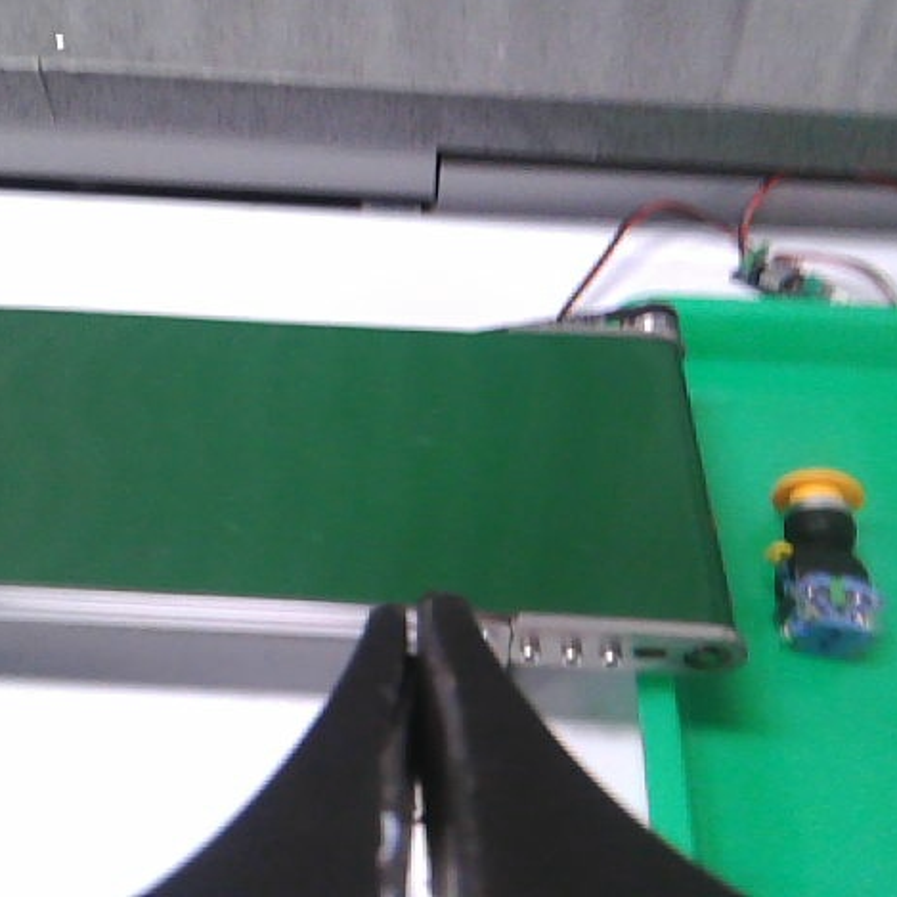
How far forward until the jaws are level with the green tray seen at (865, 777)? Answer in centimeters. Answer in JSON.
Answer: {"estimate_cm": 17.4}
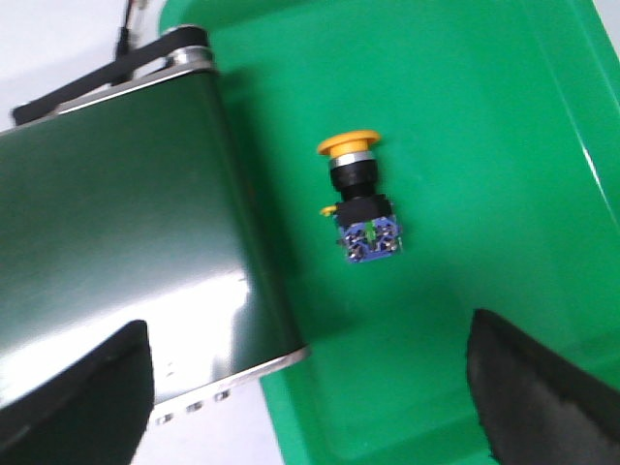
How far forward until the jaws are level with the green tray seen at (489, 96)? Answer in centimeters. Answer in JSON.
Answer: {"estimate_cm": 21.9}
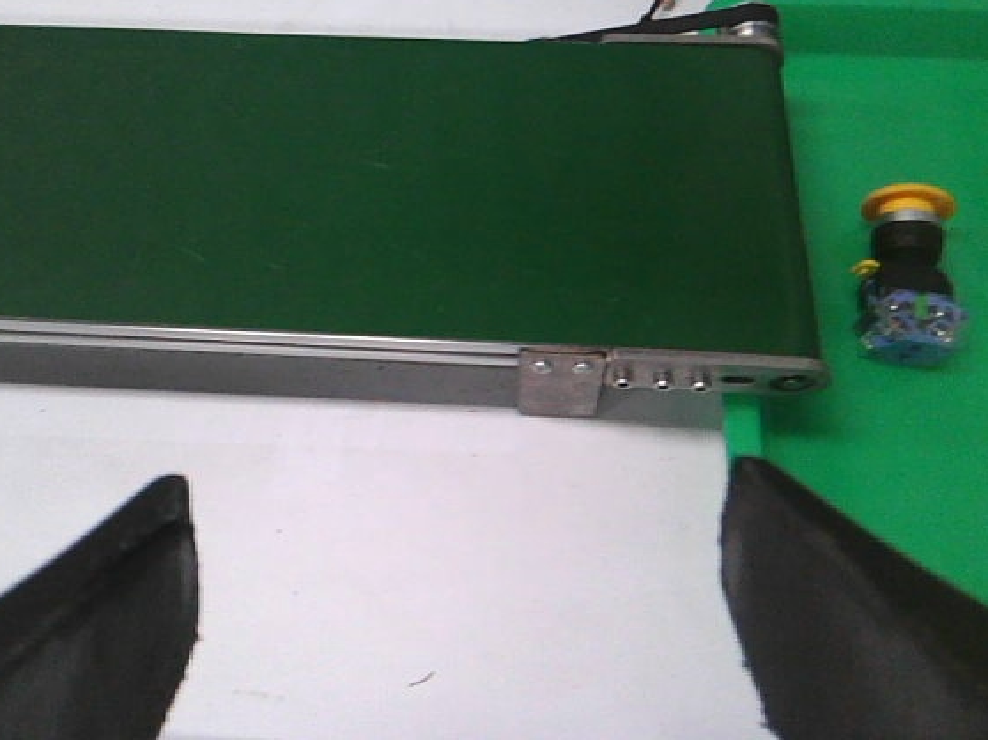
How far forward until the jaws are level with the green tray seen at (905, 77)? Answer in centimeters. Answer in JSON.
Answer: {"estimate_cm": 34.6}
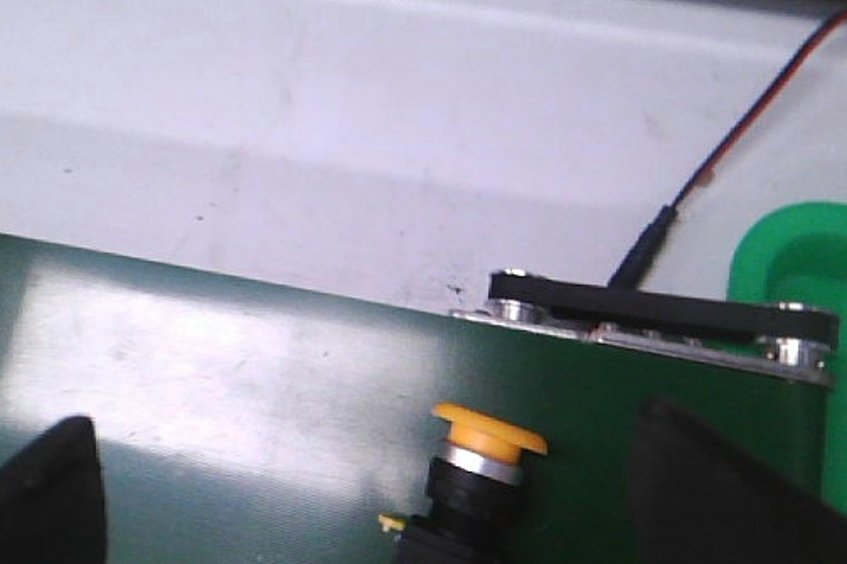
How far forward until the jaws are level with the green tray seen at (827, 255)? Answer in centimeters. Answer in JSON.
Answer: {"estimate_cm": 20.9}
